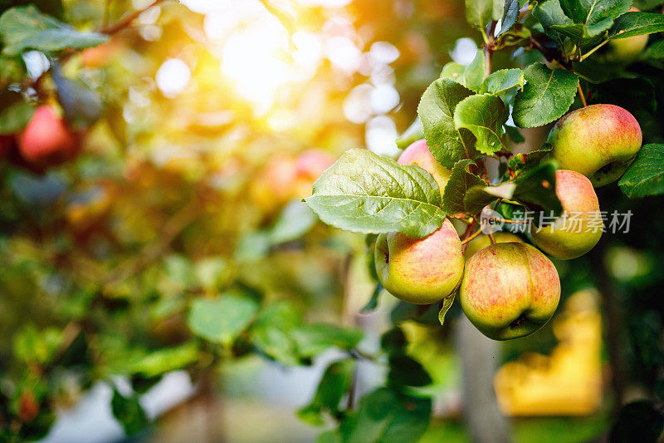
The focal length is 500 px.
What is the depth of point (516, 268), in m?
0.329
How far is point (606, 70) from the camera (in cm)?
38.1
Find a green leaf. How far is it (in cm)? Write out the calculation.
Pixel: (378, 195)
Endpoints: (314, 185), (444, 214)
Size in pixels = √((444 - 314)² + (214 - 185)²) = 133 px
Real size ≈ 8.8 cm
Depth = focal length × real size / size in pixels = 500 × 8.8 / 133 = 33.1 cm
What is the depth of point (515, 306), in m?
0.327
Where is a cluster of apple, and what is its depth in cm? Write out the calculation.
Pixel: (514, 263)
Endpoints: (417, 303), (638, 131)
Size in pixels = √((638 - 417)² + (303 - 131)²) = 280 px
Real size ≈ 18.9 cm
Depth = focal length × real size / size in pixels = 500 × 18.9 / 280 = 33.8 cm
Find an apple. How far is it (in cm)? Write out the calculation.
Pixel: (509, 290)
Endpoints: (461, 305), (557, 275)
Size in pixels = √((557 - 461)² + (305 - 275)²) = 101 px
Real size ≈ 6.7 cm
Depth = focal length × real size / size in pixels = 500 × 6.7 / 101 = 33.2 cm
